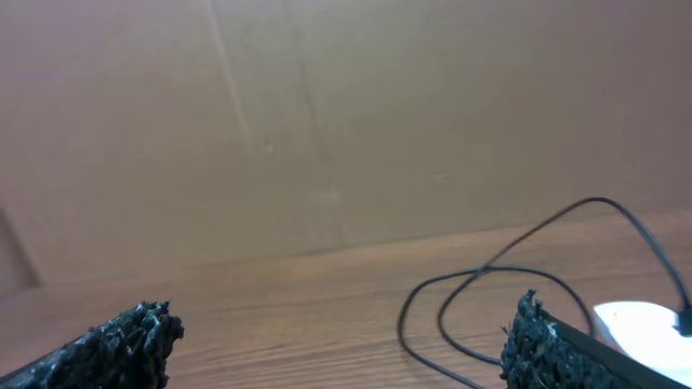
depth to the point at (51, 291) (inches): 33
true distance the point at (612, 126) to the point at (316, 56) (inches): 19
closer one (the point at (150, 132), the point at (648, 126)): point at (648, 126)
measured distance the point at (51, 291) to the point at (377, 294) (inches): 33
